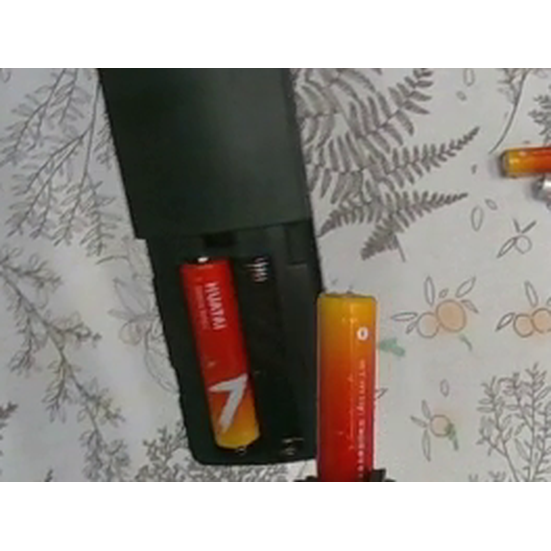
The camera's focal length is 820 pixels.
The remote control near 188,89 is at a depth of 16.6 cm.
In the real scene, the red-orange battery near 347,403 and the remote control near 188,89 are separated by 7.0 cm, point to point.
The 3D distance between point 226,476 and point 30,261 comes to 11.1 cm.
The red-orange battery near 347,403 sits 13.7 cm from the camera.
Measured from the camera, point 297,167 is 17.0 cm away.
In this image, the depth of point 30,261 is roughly 32.7 cm.
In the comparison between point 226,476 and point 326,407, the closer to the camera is point 326,407.
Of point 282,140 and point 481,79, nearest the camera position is point 282,140.
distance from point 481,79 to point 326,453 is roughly 24.3 cm
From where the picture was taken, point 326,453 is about 13.7 cm away.
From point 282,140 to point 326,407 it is 5.8 cm.
